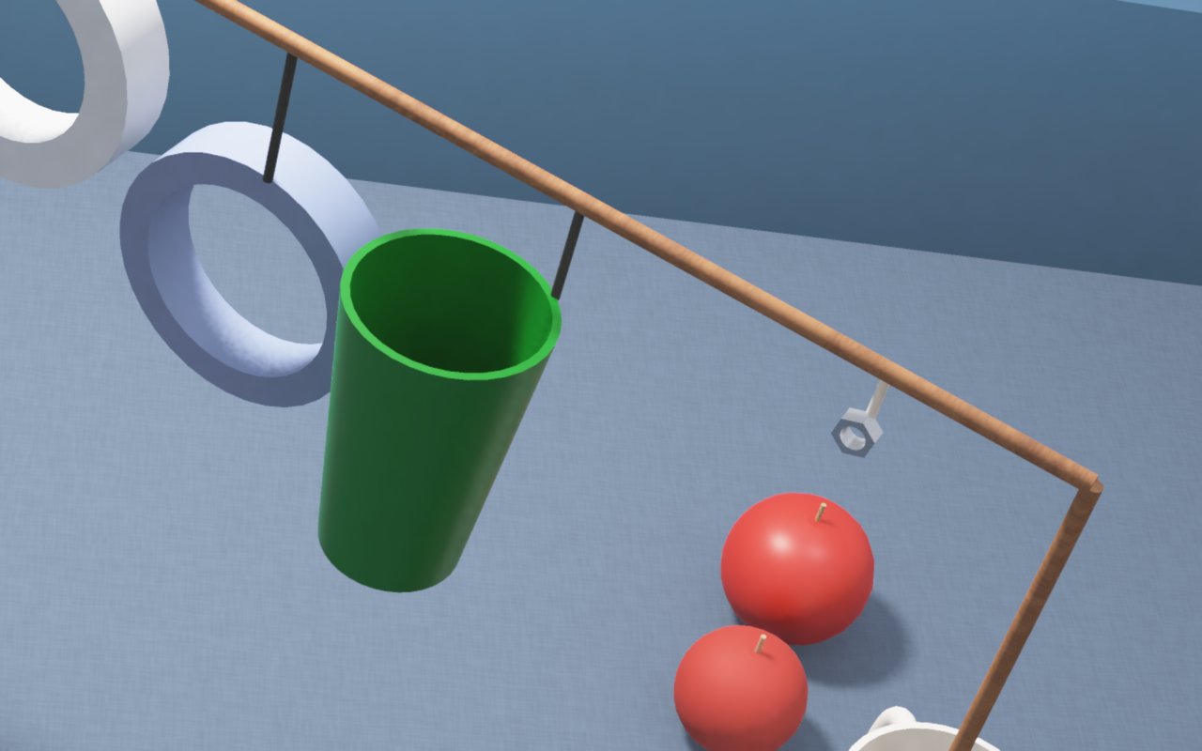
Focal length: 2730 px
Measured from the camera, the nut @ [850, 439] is 85 cm away.
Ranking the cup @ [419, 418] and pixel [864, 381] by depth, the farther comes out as pixel [864, 381].
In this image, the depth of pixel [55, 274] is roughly 137 cm.
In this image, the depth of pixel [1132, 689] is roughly 133 cm.
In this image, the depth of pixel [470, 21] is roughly 156 cm.
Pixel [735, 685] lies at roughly 120 cm from the camera.
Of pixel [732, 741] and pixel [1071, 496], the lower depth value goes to pixel [732, 741].
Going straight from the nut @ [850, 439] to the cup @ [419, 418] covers 13 cm.
